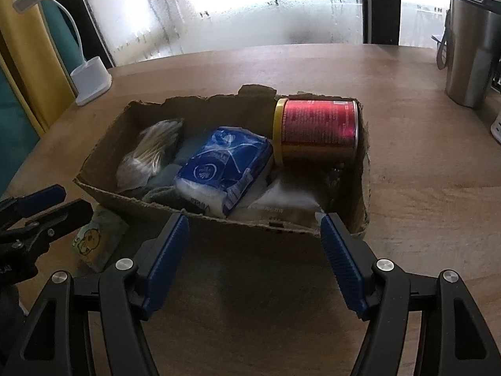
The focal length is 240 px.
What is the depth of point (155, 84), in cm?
45.2
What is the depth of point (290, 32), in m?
0.514
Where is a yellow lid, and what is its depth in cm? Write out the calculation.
Pixel: (278, 117)
Endpoints: (276, 163), (281, 98)
Size in pixels = sqrt((281 - 276)**2 + (163 - 98)**2) = 65 px
True size ~ 5.1 cm
Depth = focal length * true size / size in pixels = 240 * 5.1 / 65 = 18.8 cm
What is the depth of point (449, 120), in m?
0.243
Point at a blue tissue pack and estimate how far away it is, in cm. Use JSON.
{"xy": [219, 174], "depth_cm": 18.5}
